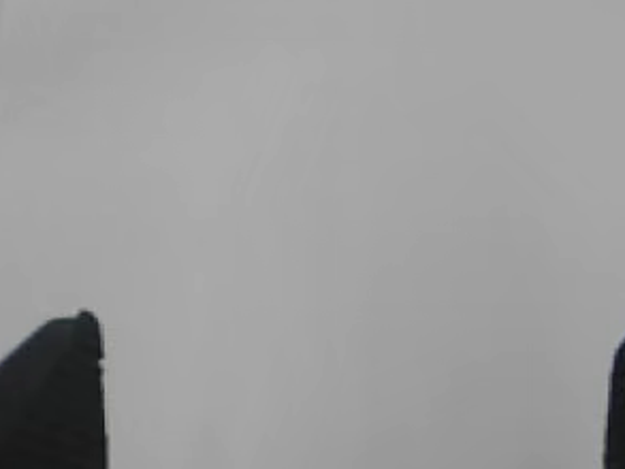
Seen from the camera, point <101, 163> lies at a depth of 42.4 centimeters.
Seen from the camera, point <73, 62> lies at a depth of 45.4 centimeters.
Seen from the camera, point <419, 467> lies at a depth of 34.5 centimeters.
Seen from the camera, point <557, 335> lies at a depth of 36.4 centimeters.
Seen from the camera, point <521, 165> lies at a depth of 40.4 centimeters.
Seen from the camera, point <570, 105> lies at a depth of 41.7 centimeters.
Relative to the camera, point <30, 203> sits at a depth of 41.6 centimeters.
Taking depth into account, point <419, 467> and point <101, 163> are 17.6 centimeters apart.
